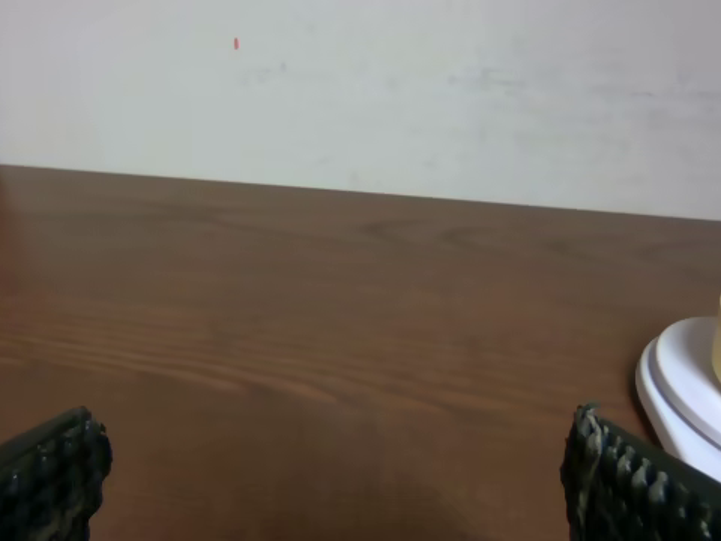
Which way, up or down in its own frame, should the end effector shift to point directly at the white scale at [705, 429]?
down
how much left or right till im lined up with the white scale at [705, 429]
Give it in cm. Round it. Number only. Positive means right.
21
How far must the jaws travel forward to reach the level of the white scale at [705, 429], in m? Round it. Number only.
0.14
